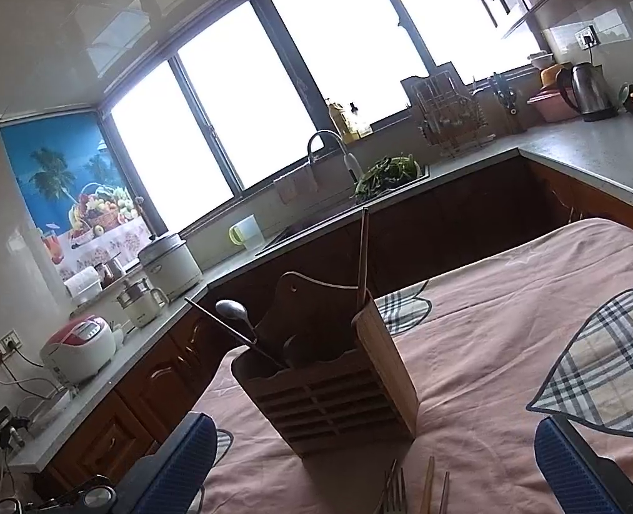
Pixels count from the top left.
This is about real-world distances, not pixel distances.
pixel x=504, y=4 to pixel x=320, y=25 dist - 3.4 feet
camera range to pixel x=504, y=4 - 4.0 feet
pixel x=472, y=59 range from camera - 5.7 feet
